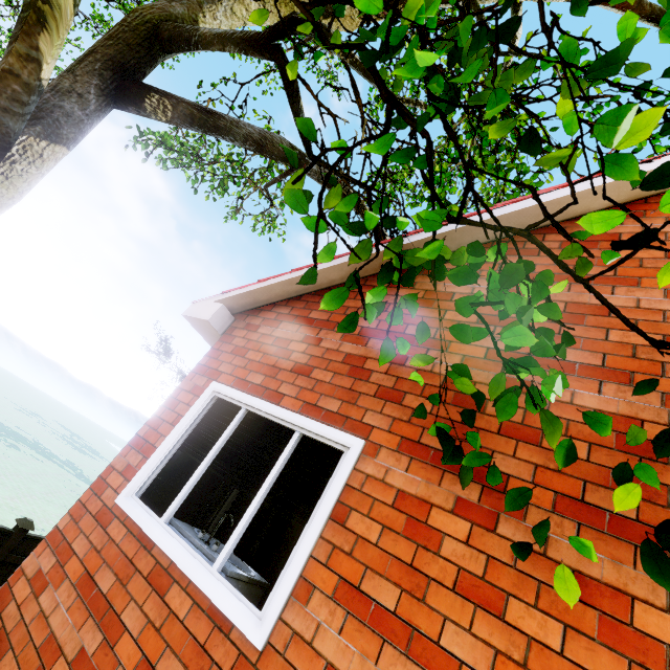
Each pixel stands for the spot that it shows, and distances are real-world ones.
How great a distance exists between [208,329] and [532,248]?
391 cm

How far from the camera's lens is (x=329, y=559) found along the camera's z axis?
2.19 m

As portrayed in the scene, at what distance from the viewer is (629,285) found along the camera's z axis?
109 inches

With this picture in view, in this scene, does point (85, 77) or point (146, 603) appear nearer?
point (146, 603)

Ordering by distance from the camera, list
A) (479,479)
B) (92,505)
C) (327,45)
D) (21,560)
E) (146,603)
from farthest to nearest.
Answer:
(21,560) > (92,505) > (146,603) > (479,479) > (327,45)

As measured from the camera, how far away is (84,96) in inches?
138

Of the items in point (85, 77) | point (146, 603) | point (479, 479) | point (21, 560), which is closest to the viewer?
point (479, 479)

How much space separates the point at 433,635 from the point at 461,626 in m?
0.15

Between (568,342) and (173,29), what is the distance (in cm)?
503

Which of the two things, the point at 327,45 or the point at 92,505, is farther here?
the point at 92,505

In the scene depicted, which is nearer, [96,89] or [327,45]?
[327,45]

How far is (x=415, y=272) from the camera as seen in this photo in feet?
5.17

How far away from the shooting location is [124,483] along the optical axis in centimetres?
326

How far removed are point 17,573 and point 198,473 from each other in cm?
182

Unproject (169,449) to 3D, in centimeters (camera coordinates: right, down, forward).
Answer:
(-166, 115, 336)

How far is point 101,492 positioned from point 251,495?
1.64m

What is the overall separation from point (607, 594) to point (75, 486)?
29868 millimetres

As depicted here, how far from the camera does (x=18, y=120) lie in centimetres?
308

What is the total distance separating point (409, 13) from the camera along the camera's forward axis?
1748 millimetres

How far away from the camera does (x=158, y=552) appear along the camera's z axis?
8.69 ft

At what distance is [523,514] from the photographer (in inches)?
78.4

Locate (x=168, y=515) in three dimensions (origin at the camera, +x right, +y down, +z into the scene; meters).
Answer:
(-1.42, 1.54, 2.86)

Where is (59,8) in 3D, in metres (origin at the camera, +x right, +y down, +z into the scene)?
(-2.38, -2.82, 2.89)
